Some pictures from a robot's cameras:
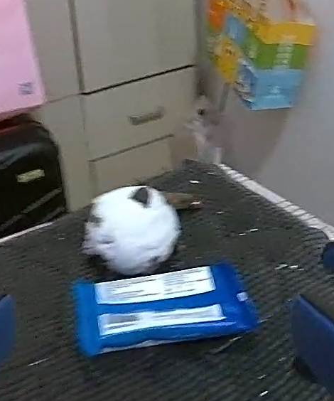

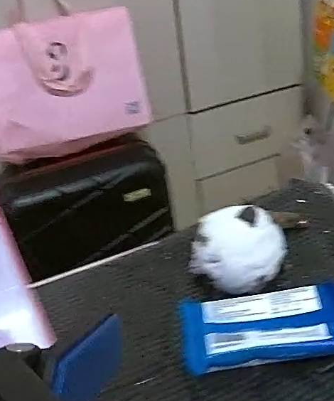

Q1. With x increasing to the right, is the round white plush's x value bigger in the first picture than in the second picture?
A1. no

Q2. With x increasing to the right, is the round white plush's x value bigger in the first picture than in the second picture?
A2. no

